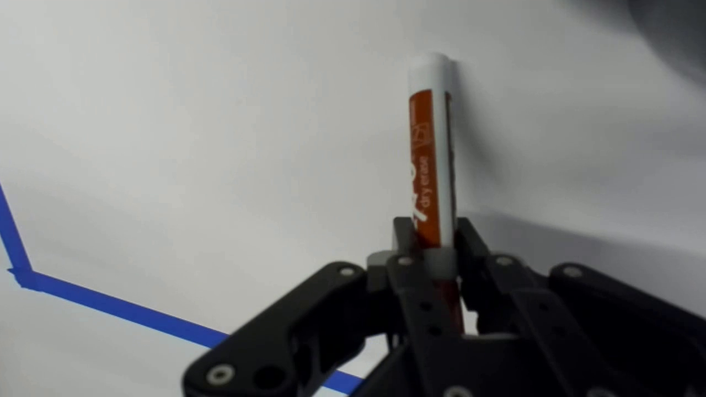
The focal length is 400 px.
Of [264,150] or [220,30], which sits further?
[264,150]

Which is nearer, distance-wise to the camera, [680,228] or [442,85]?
[442,85]

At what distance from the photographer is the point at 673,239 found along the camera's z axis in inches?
7.17

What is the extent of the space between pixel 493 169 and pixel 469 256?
0.228 feet

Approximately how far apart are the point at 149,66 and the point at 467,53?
165 millimetres

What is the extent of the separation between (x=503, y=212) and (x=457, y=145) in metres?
0.042

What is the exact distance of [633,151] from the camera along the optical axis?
0.170 metres

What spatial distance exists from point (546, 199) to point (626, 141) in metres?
0.040

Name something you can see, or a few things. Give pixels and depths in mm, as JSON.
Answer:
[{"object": "marker", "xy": [432, 165], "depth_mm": 153}]

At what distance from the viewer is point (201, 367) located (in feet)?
0.276

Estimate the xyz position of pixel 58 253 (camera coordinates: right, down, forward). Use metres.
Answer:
(-0.240, 0.043, 0.329)

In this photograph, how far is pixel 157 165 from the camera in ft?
0.822

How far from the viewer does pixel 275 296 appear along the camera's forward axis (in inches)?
11.00

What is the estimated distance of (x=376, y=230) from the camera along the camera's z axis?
0.746 ft

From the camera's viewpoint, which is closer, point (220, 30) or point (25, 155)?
point (220, 30)

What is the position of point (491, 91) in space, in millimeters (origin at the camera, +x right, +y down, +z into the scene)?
(59, -47, 175)

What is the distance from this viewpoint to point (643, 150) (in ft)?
0.554

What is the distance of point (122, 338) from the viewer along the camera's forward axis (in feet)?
1.201
